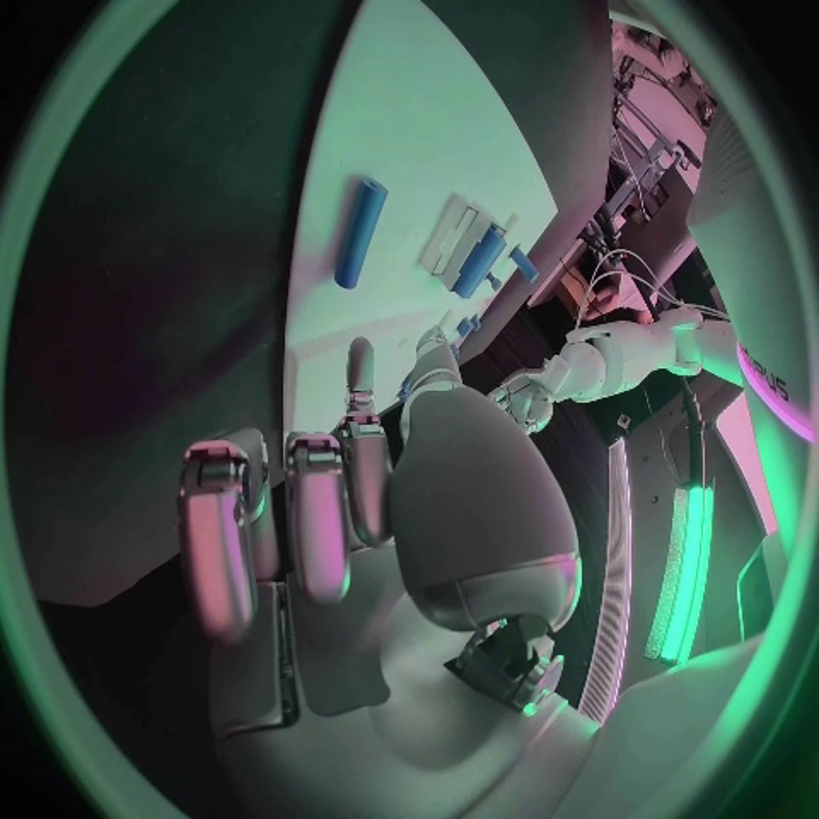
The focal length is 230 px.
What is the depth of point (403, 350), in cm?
29.0
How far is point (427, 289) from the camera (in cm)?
21.5
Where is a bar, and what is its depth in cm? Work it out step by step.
Location: (360, 231)
Opposite edges: (341, 285), (376, 181)
Size in the image = sqrt((376 - 341)^2 + (285 - 181)^2) = 110 px
Real size: about 4.8 cm
Depth = focal length * real size / size in the image = 230 * 4.8 / 110 = 10.0 cm
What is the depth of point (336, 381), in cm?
23.1
